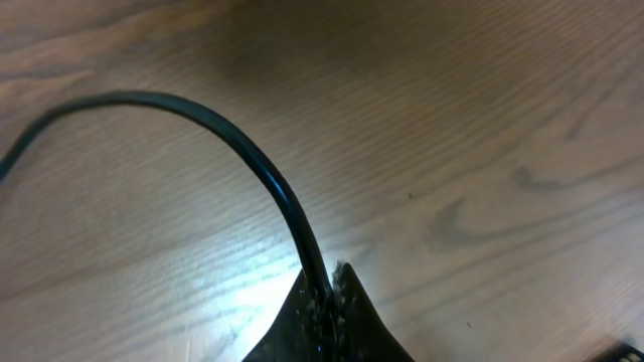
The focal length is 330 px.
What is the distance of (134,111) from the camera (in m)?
0.20

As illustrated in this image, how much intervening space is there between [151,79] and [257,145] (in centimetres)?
7.5

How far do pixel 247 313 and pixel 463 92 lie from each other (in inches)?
8.73

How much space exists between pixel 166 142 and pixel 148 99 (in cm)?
2.8

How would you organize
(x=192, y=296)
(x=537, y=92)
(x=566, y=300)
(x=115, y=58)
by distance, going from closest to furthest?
(x=115, y=58)
(x=192, y=296)
(x=537, y=92)
(x=566, y=300)

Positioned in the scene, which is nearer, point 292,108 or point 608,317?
point 292,108

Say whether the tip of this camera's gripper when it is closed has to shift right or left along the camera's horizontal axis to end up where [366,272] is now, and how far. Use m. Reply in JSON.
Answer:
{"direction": "right", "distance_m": 0.036}

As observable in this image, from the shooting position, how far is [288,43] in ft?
0.69

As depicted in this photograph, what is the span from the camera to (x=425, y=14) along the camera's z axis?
0.22m

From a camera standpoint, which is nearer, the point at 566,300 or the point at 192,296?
the point at 192,296

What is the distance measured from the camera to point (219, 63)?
20.4 cm

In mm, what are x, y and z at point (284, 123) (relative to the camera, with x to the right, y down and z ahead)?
(-23, -37, 216)

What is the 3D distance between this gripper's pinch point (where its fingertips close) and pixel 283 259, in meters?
0.14

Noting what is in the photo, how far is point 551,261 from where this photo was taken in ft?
0.89

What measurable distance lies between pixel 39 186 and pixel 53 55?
0.256 ft

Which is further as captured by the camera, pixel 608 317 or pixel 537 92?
pixel 608 317

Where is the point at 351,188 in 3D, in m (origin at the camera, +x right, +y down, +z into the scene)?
(0.023, 0.006, 0.230)

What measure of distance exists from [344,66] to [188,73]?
0.327 ft

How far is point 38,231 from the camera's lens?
0.653ft

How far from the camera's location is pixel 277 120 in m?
0.21

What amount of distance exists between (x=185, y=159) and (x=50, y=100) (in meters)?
0.08

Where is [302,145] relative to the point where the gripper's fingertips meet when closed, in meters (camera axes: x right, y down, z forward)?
(-0.011, -0.058, 0.125)

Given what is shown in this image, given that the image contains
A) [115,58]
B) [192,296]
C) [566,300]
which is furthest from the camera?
[566,300]

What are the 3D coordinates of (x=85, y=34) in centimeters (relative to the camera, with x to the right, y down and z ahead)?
(-13.7, -8.5, 18.9)

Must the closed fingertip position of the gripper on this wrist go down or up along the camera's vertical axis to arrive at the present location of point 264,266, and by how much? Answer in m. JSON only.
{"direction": "down", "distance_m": 0.026}

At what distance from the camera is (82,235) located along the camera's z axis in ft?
0.67

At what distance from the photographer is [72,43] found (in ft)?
0.62
